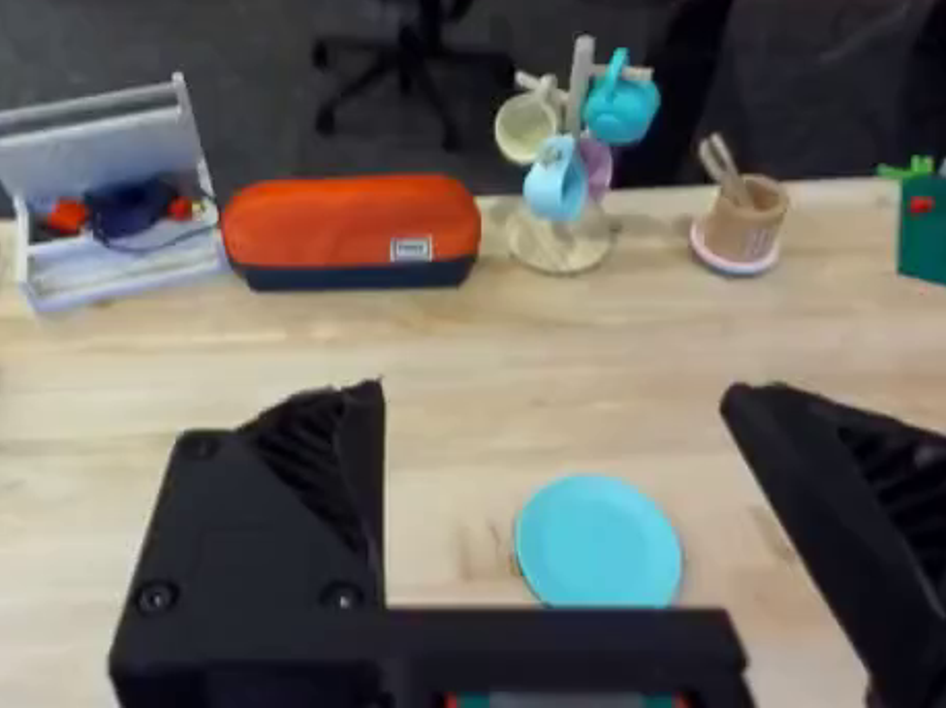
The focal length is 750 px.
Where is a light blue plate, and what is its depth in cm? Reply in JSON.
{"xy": [593, 533], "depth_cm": 54.3}
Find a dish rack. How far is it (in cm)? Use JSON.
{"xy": [71, 147], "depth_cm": 68.8}
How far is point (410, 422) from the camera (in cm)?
61.2
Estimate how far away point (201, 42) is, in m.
2.686
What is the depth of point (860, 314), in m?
0.668
